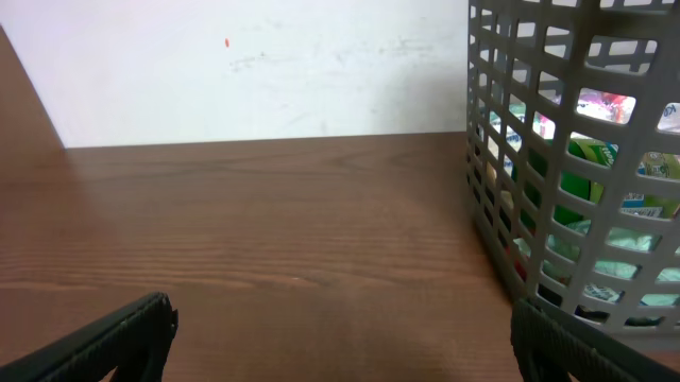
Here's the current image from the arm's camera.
Which lies at the greater depth: point (205, 77) or point (241, 249)?
Answer:
point (205, 77)
At what distance from the camera does point (383, 342) appear, in centimeters? A rough figure will do. Just the number.
Answer:
27
Compute the norm of the vector from point (584, 293) to point (383, 342). [centimeters] A rough figure will do. Just the number.
Answer:
14
Of point (267, 202) and the white wall @ (265, 64), which is a longer way from the camera?
Answer:
white wall @ (265, 64)
I wonder if point (584, 293) is further away from the camera than point (487, 202). Reply YES or NO.
Answer:
NO.
Give the depth of point (520, 121) relative to the camera. [centimeters] A rough figure will do. Just the number.
Answer:
22
